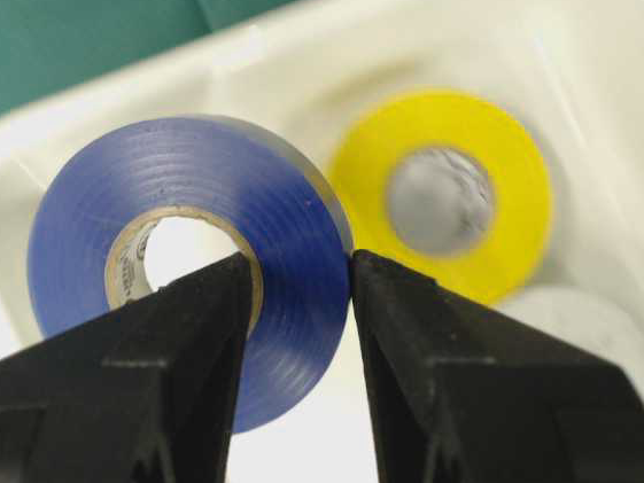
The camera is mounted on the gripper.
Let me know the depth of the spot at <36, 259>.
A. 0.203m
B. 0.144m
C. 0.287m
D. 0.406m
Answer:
B
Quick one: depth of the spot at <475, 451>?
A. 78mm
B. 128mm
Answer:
A
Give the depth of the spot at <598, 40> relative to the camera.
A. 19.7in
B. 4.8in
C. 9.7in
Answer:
C
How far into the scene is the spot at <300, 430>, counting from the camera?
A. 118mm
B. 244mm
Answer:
B
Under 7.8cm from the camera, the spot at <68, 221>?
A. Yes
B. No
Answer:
B
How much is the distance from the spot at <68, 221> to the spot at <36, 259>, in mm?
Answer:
11mm
